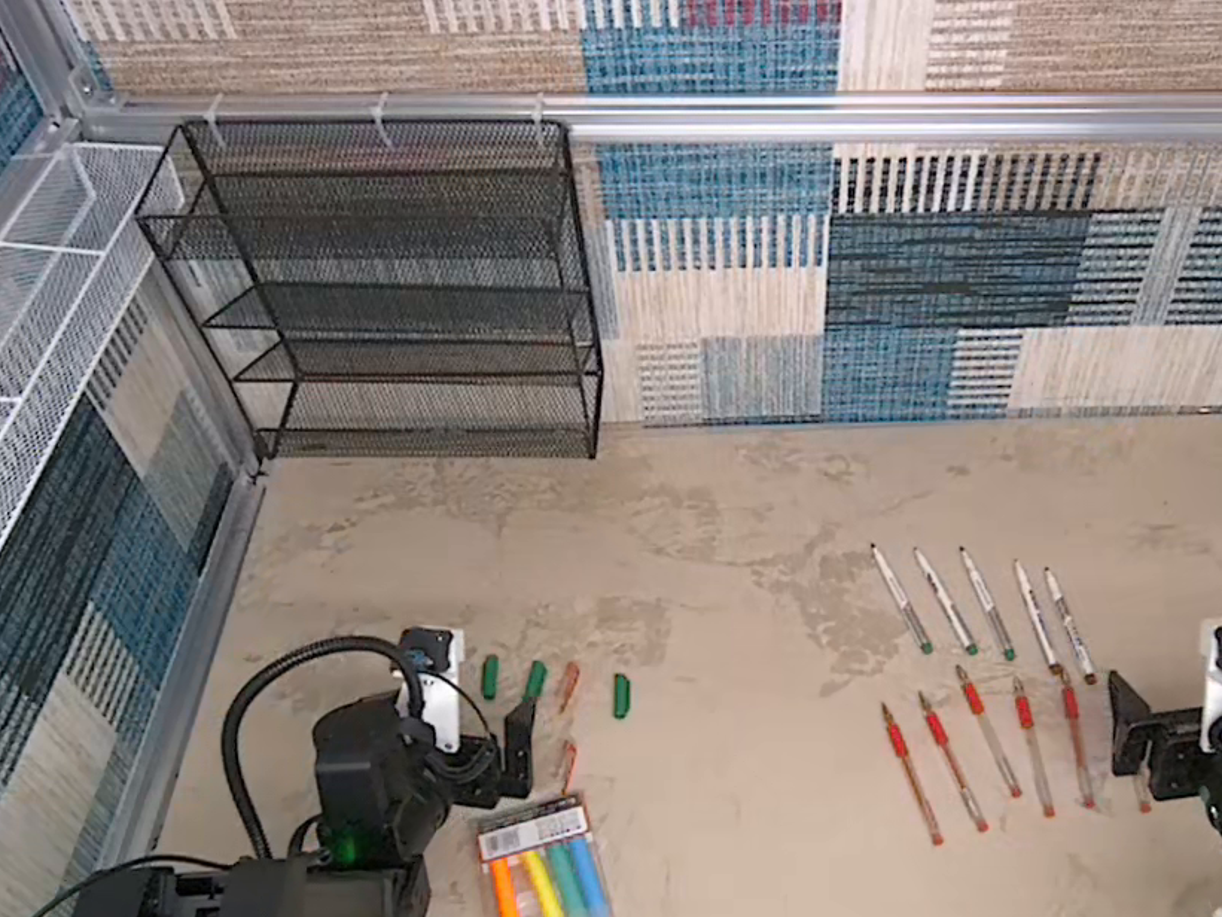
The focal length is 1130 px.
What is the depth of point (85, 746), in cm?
96.2
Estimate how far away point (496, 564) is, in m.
1.122
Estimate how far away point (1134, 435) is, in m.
1.222
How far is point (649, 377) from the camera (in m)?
1.208
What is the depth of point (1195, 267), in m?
1.118
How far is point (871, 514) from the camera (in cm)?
115.9
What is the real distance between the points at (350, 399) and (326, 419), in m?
0.041
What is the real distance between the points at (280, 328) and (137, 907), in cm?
75.3
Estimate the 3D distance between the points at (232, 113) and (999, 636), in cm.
80.4
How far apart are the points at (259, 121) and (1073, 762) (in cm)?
87.1
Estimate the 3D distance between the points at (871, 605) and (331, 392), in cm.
62.0
